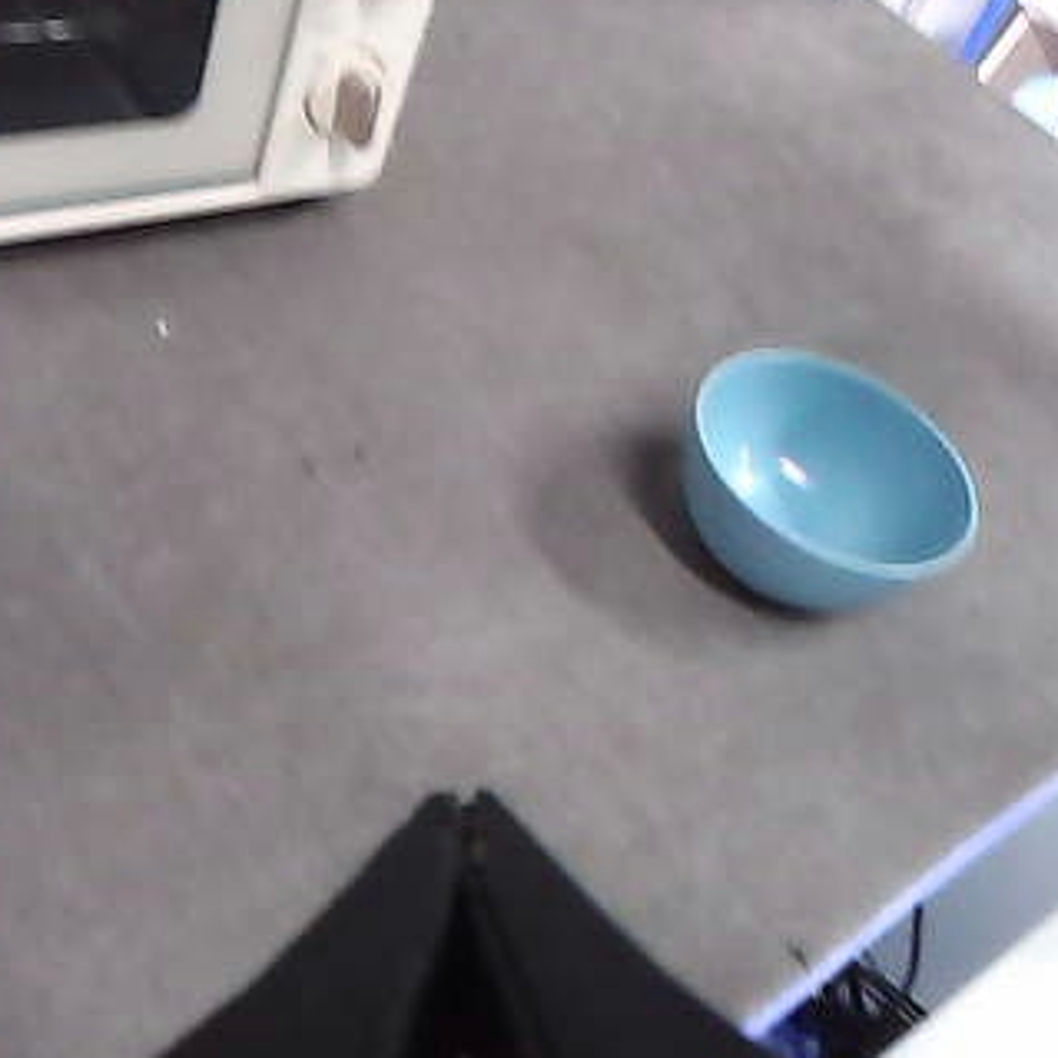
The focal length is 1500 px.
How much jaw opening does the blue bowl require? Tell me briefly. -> Maybe 11.7 cm.
